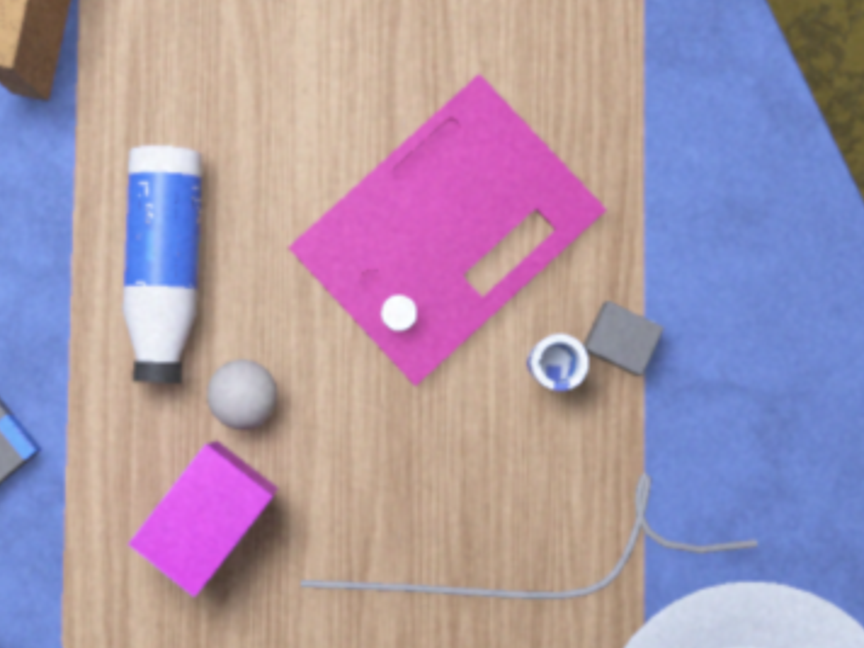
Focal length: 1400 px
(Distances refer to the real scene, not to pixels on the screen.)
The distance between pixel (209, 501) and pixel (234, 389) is 70 mm.
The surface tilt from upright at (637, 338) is 90°.
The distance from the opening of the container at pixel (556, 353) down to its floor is 39 mm.
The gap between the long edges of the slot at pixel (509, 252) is 18 mm.
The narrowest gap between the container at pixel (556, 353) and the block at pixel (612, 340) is 6 mm.
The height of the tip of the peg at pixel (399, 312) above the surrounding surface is 16 mm.
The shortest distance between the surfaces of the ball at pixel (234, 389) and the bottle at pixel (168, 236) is 17 mm.
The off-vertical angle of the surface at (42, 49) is 0°.
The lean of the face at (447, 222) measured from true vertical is 90°.
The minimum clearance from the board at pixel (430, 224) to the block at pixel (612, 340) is 41 mm.
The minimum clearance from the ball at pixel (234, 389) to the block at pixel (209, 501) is 12 mm.
